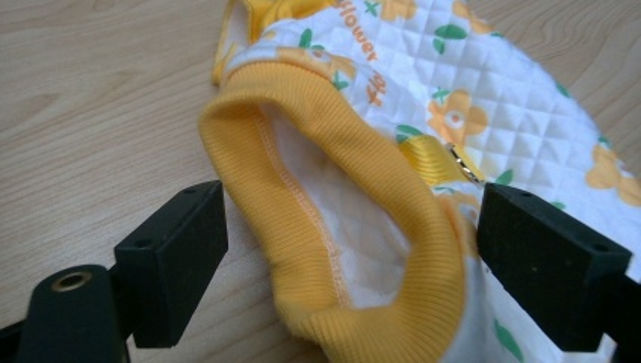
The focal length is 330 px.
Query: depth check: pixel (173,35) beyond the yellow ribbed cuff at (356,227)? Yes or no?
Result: yes
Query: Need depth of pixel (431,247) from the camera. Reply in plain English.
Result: 0.095 m, roughly.
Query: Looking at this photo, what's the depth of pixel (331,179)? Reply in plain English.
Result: 0.116 m from the camera.
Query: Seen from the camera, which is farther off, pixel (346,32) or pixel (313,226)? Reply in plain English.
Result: That would be pixel (346,32).
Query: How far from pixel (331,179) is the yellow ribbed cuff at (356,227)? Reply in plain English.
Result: About 0.019 m, straight-line.
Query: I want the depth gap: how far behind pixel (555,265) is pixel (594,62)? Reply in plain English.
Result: Around 0.145 m, I think.
